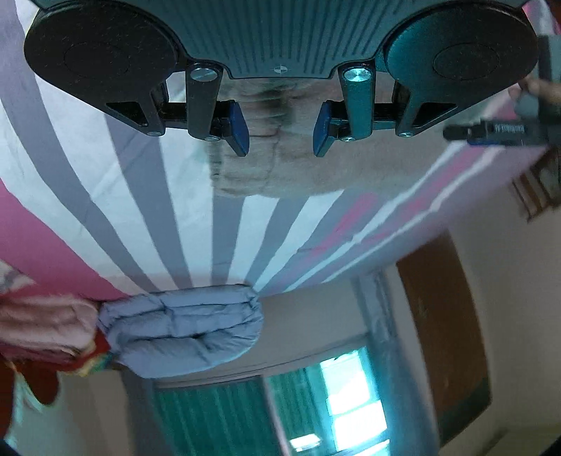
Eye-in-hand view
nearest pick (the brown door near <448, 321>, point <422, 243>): Point <422, 243>.
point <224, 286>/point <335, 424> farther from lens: Point <335, 424>.
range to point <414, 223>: 74.2 centimeters.
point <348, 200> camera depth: 46.5 centimeters.
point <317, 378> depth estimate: 154.9 centimeters.
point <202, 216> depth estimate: 38.0 centimeters.
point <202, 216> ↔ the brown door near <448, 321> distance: 223.0 centimeters.
